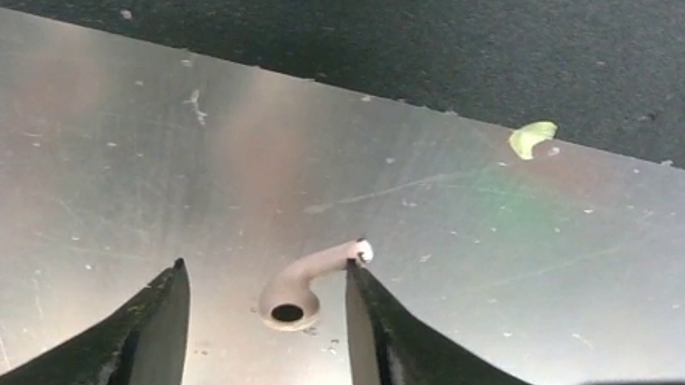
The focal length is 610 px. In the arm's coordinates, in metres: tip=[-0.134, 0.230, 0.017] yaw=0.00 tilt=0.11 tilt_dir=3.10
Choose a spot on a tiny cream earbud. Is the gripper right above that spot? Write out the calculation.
Tiny cream earbud: pixel (289, 303)
Where the gripper would land: (271, 252)
Gap right in the picture ≈ 0.005 m
Gap up in the picture ≈ -0.019 m
Picture right, in the arm's axes = (cos(yaw), sin(yaw)) = (cos(0.00), sin(0.00)) = (1.000, 0.000)
Picture up, in the arm's axes = (-sin(yaw), cos(yaw)) = (0.000, 1.000)
Move = gap right × picture right + gap up × picture up = 0.005 × (1.000, 0.000) + (-0.019) × (0.000, 1.000) = (0.005, -0.019) m
Target = tip + move = (-0.134, 0.230) + (0.005, -0.019) = (-0.129, 0.211) m
Distance to move = √(0.005² + (-0.019)²) = 0.01965 m
Lined up (within 0.02 m)? 0.01965 < 0.02, so yes
